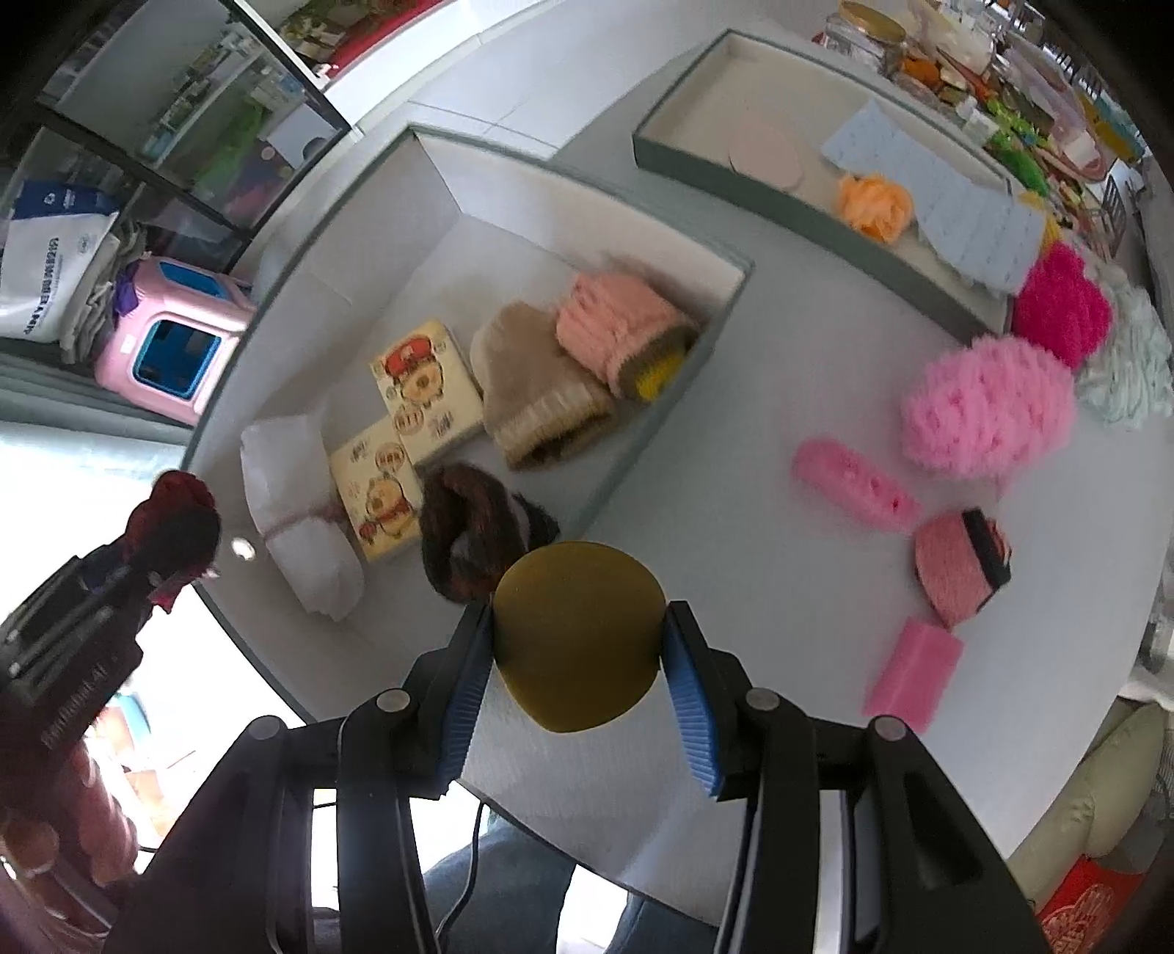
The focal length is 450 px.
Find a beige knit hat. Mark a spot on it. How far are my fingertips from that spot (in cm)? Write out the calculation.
Where the fingertips would meet: pixel (582, 628), depth ≈ 12.9 cm
Beige knit hat: pixel (548, 405), depth ≈ 23.7 cm
Forward = object depth − fingertip depth = 23.7 − 12.9 = 10.8 cm
Right of the fingertips ≈ -1.7 cm
Down from the fingertips ≈ -8.9 cm
Distance = √(forward² + right² + down²) = √(10.8² + (-1.7)² + (-8.9)²) = 14.1 cm
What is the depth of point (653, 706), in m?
0.248
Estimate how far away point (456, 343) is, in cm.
27.1
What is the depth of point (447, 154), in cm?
19.8
